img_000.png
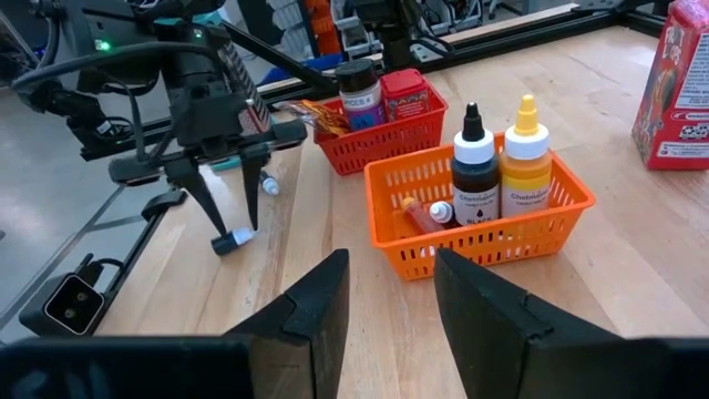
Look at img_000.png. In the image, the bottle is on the left.
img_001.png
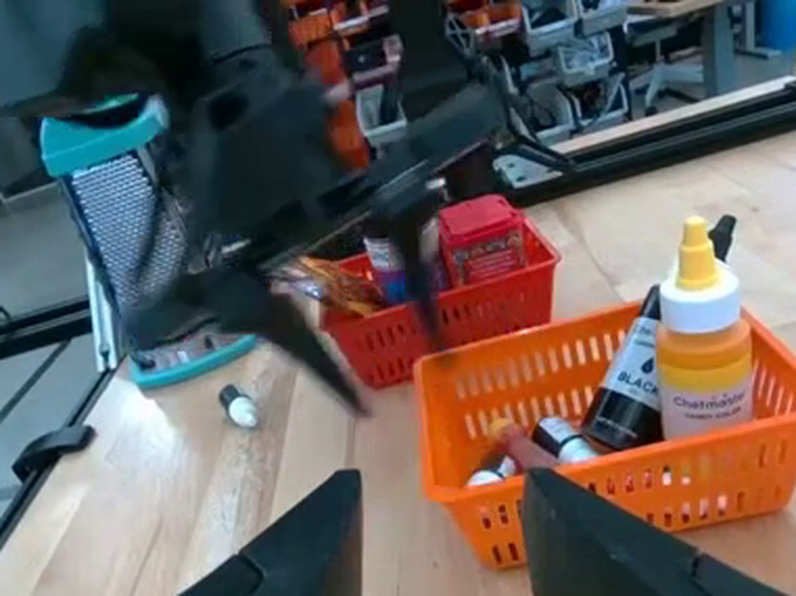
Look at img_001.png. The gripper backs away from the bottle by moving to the left.
